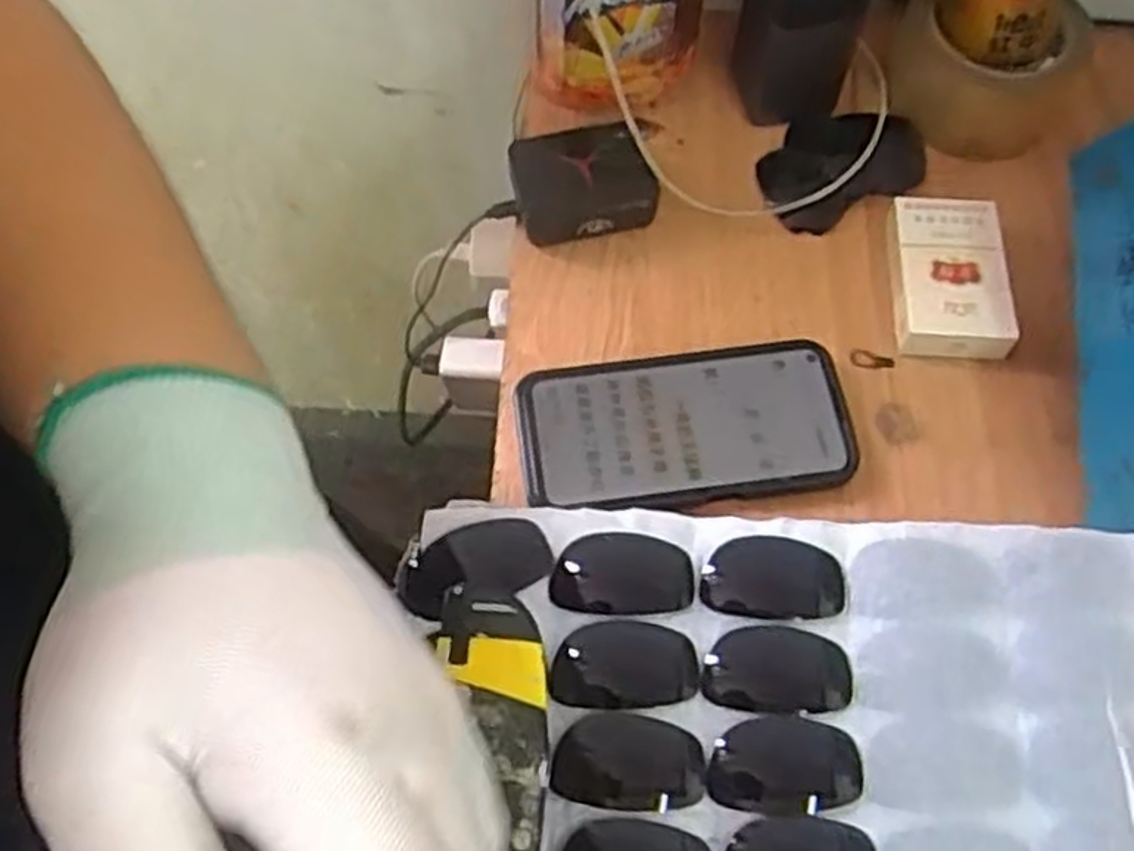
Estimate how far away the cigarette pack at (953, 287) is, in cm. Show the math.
Opposite edges: (953, 198), (953, 359)
Actual span parallel to the image plane ≈ 8.5 cm
Span in pixels = 359 - 198 = 161 px
Focal length ≈ 1030 px
Depth = focal length · actual span / span in pixels = 1030 · 8.5 / 161 = 54.4 cm
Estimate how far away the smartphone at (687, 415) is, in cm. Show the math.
Opposite edges: (520, 451), (847, 410)
Actual span parallel to the image plane ≈ 16.5 cm
Span in pixels = √((847 - 520)² + (451 - 410)²) = 330 px
Depth = focal length · actual span / span in pixels = 1030 · 16.5 / 330 = 51.5 cm
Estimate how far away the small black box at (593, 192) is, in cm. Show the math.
Opposite edges: (515, 204), (655, 175)
Actual span parallel to the image plane ≈ 7.8 cm
Span in pixels = √((655 - 515)² + (204 - 175)²) = 143 px
Depth = focal length · actual span / span in pixels = 1030 · 7.8 / 143 = 56.2 cm
